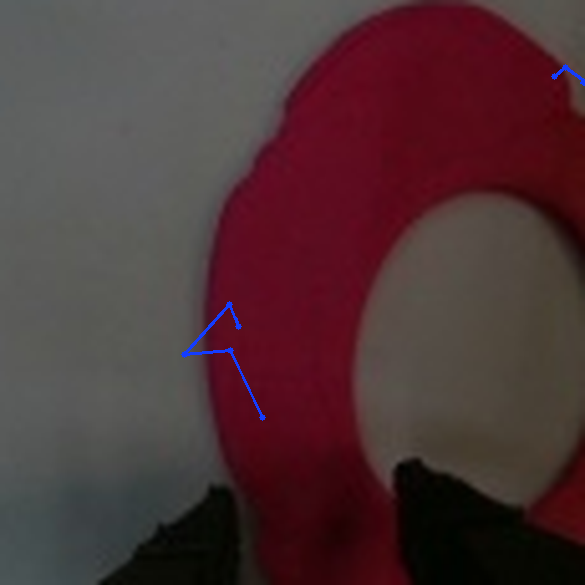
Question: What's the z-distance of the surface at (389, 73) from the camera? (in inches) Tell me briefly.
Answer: Roughly 6.0 inches.

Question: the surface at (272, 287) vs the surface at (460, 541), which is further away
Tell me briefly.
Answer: The surface at (272, 287), it's more distant.

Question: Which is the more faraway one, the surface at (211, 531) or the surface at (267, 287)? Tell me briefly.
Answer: The surface at (267, 287) is farther.

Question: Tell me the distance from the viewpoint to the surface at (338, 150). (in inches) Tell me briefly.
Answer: 6.0 inches, roughly.

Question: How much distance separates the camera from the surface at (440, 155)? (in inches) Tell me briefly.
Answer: Its depth is about 6.1 inches.

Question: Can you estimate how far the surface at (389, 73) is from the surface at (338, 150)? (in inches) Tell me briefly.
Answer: 0.6 inches

